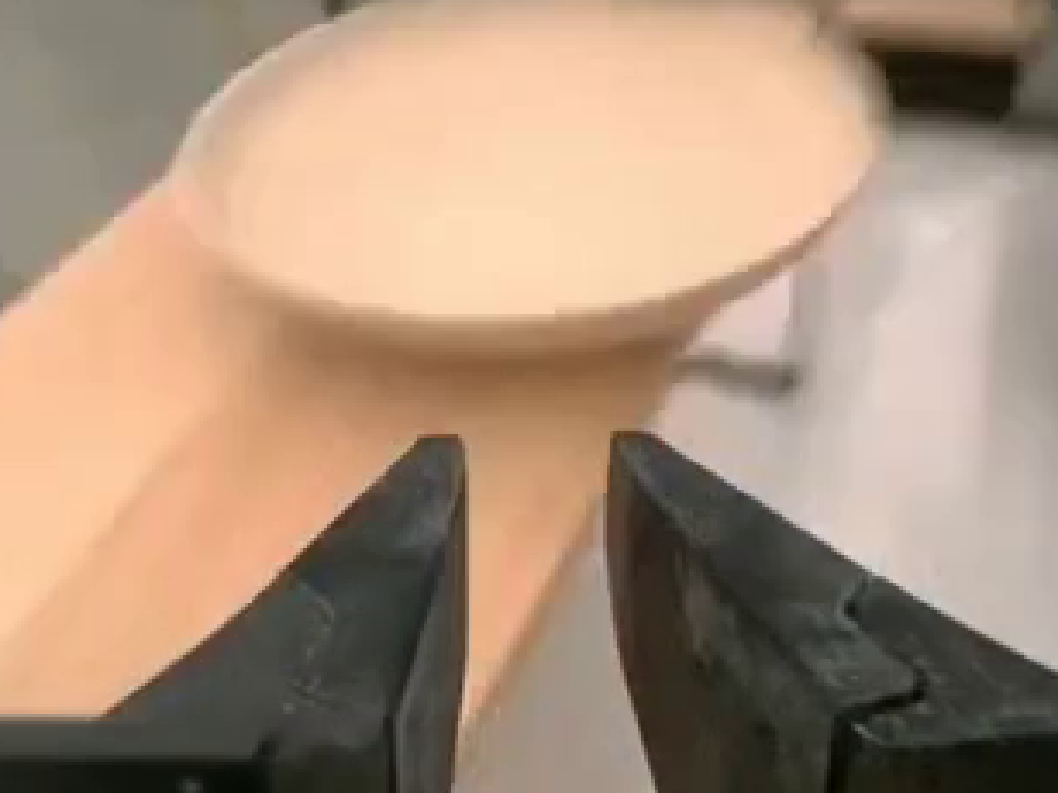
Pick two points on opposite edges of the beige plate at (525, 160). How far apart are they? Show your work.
Physical size ≈ 19.7 cm
Opposite edges: (177, 163), (870, 163)
Apparent size = 870 − 177 = 693 px
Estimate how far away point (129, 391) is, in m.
0.316
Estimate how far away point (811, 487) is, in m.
0.432
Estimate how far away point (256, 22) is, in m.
2.568
